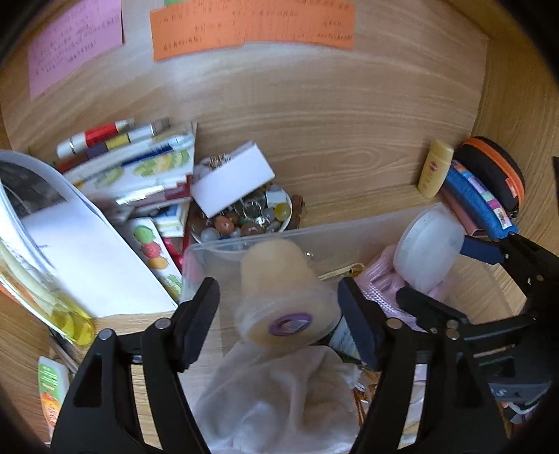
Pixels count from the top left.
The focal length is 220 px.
What distance separates the spot at pixel (418, 81) from the camera? (in m)
Along the camera's viewing axis, the spot at pixel (418, 81) is 0.203m out.
Distance of the spot at pixel (410, 65) relative to the spot at pixel (186, 362)? (in m)
The distance separating the spot at pixel (186, 362) and the spot at pixel (410, 65) is roughly 0.358m.
What is the depth value of the spot at pixel (164, 91)? (in m)
The spot at pixel (164, 91) sits 0.160m from the camera.
